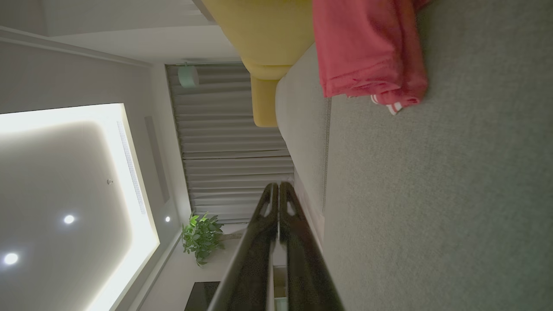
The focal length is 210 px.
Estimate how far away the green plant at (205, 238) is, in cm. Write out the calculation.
Actual size ~ 58.3 cm
Endpoints: (182, 242), (219, 237)
Apparent size = sqrt((219 - 182)**2 + (242 - 237)**2) = 37 px
Depth = focal length * actual size / apparent size = 210 * 58.3 / 37 = 330.9 cm
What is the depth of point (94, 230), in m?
2.40
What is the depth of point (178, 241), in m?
3.98
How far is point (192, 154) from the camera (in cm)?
383.3
